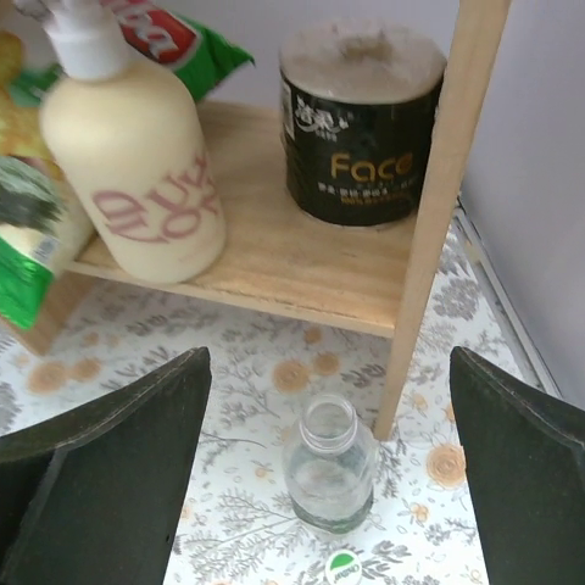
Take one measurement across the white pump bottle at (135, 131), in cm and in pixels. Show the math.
Real span ≈ 7.7 cm
Edge pixels: (65, 173), (192, 98)
Span in the image = √((192 - 65)² + (173 - 98)²) = 147 px
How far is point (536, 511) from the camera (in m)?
0.085
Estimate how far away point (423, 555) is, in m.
0.417
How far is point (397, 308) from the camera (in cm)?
30.8
